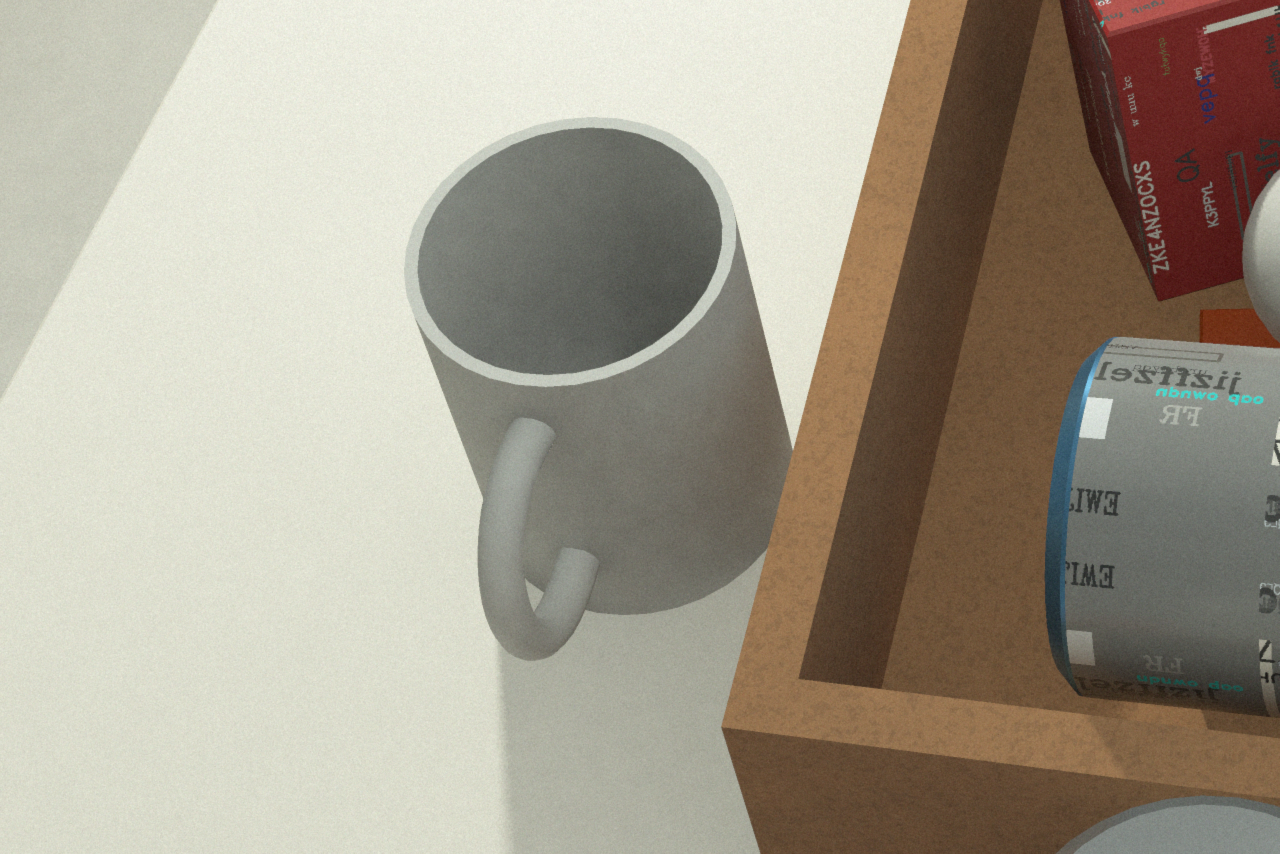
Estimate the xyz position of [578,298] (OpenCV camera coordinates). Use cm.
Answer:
(-1.4, -3.0, 82.6)

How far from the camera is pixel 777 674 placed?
2.323ft

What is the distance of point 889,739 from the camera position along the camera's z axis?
695 mm

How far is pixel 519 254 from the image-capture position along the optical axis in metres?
0.806

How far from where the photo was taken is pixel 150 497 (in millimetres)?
855

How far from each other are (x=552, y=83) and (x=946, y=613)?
0.196 m

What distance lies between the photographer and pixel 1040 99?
2.866ft

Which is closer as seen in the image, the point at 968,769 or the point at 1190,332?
the point at 968,769

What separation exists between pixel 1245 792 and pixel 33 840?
0.938 feet

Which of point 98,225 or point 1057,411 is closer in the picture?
point 1057,411

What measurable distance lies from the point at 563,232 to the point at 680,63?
113 mm

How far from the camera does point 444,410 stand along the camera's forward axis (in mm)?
855

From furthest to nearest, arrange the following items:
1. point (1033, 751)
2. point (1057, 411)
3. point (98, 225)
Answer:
point (98, 225), point (1057, 411), point (1033, 751)

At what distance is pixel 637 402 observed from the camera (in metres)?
0.747

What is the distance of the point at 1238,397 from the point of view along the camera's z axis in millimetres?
691

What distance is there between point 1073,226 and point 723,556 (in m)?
0.124

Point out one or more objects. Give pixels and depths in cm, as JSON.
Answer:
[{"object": "mug", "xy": [625, 438], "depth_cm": 75.6}]

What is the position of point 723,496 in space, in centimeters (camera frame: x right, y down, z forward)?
(1.9, 1.5, 78.8)
